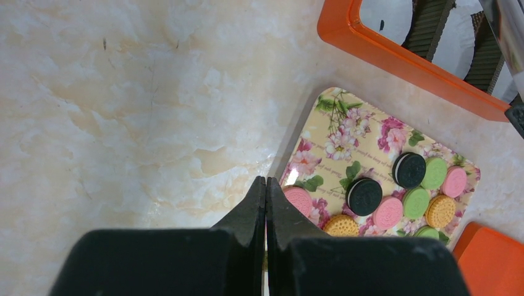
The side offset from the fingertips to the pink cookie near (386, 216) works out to 15.4 cm to the right.
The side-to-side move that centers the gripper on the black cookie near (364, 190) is 11.5 cm to the right.
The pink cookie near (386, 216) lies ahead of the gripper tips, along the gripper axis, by 7.2 cm.
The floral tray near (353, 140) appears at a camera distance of 30.9 cm.
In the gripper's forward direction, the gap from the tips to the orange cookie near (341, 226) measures 5.0 cm.
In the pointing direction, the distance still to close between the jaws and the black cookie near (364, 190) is 8.2 cm.
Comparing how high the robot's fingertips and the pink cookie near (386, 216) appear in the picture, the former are higher.
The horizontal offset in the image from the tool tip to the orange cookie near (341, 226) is 8.8 cm to the right.
